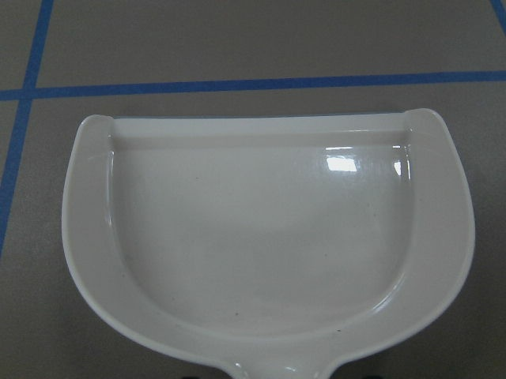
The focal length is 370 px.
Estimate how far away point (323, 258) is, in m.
0.231
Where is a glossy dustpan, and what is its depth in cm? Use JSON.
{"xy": [271, 248], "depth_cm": 23.3}
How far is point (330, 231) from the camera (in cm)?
23.8
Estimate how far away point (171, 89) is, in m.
0.283
